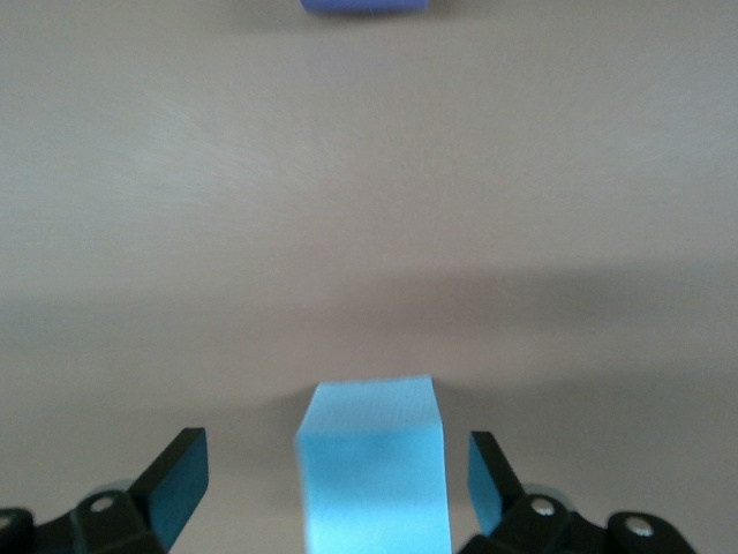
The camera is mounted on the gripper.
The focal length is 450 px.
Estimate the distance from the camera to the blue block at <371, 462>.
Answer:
171 mm
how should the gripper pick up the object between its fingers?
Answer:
center on it, close on its sides
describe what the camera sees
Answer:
A light blue block sits between two black gripper fingers with blue pads on a plain greyish surface, with part of a darker blue object at the top edge.
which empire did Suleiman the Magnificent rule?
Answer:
Suleiman the Magnificent ruled the Ottoman Empire.
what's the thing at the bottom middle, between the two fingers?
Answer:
a light blue block
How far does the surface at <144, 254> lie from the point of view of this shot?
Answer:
228 mm
